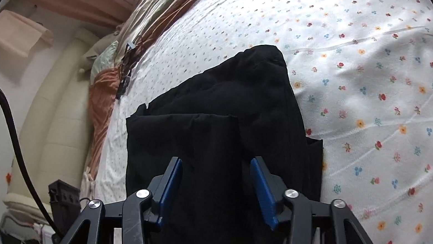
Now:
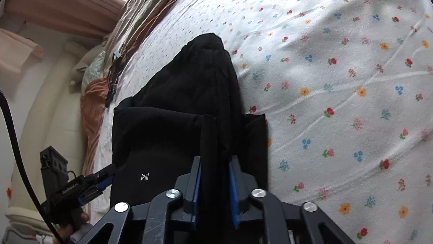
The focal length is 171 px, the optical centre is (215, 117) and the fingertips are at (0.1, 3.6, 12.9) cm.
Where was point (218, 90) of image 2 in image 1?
[288, 111]
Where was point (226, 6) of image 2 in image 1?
[266, 12]
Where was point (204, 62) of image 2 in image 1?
[269, 77]
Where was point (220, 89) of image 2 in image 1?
[290, 110]
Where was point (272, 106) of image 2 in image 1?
[328, 132]
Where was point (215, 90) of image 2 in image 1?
[285, 111]
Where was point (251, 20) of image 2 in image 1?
[300, 35]
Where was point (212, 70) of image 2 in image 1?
[281, 88]
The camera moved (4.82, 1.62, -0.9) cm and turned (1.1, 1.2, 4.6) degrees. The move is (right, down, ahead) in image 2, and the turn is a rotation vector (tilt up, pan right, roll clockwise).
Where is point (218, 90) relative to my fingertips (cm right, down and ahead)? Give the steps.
Match in image 1: (288, 111)
Lens distortion: small
With the camera's turn undone = (288, 111) rotated by (-1.1, -1.2, -4.6) degrees = (283, 109)
Parallax in x = 283 − 218 = 65 px
Pixels from centre = 283 − 215 = 68 px
Depth = (focal length × move right − pixels from centre × move ahead) / parallax = (171 × 4.82 − 68 × (-0.9)) / 65 = (824.22 − (-61.2)) / 65 = 885.42 / 65 = 13.6 cm
Right of the camera = (x − centre x) × depth / focal length = (218 − 215) × 13.6 / 171 = 0.2 cm
Down from the camera = (y − centre y) × depth / focal length = (90 − 117) × 13.6 / 171 = -2.1 cm
From the fingertips = (right, down, depth) − fingertips = (0.2, -2.1, 13.6) − (0.1, 3.6, 12.9) = (0.1, -5.7, 0.7) cm
Would closing now pinch that exact spot? no
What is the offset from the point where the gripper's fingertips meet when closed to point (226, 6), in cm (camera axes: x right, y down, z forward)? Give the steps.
Match in image 1: (266, 12)
Lens distortion: too large to triangulate
Estimated depth ≈ 25.7 cm
Right of the camera ≈ 1.9 cm
Down from the camera ≈ -19.7 cm
From the fingertips = (right, down, depth) − fingertips = (1.9, -19.7, 25.7) − (0.1, 3.6, 12.9) = (1.8, -23.3, 12.8) cm
Would closing now pinch that exact spot? no
